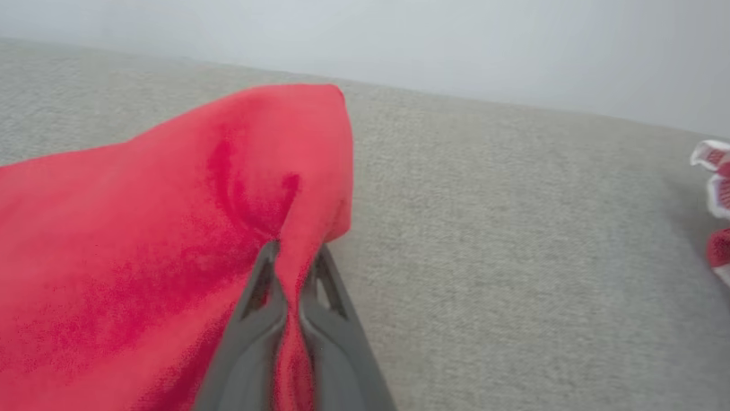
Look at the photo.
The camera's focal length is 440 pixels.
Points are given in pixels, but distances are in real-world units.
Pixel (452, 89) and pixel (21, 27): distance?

47.4 centimetres

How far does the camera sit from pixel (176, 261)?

13.9 centimetres

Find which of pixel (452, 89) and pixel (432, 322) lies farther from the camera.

pixel (452, 89)

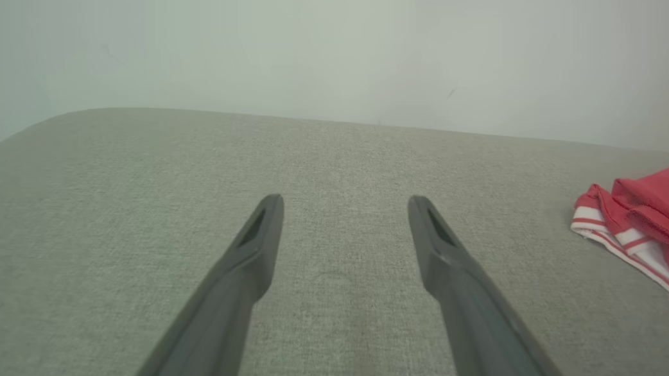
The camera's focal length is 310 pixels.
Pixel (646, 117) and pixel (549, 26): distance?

30.0 centimetres

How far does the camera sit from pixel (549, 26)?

49.4 centimetres

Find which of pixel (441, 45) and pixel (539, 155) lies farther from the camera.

pixel (441, 45)

